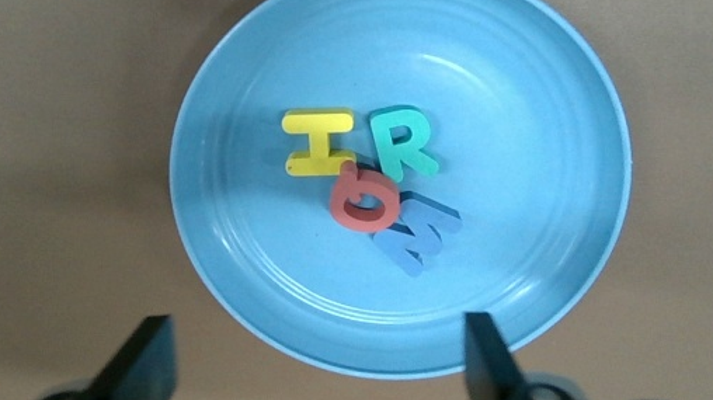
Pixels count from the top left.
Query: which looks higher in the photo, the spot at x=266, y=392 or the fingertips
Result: the fingertips
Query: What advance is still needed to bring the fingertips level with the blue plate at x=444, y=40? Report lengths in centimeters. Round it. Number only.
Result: 8
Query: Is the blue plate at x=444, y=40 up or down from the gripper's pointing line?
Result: up
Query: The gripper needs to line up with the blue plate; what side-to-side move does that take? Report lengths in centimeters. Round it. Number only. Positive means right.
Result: 5
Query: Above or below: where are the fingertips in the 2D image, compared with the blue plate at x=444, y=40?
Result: below
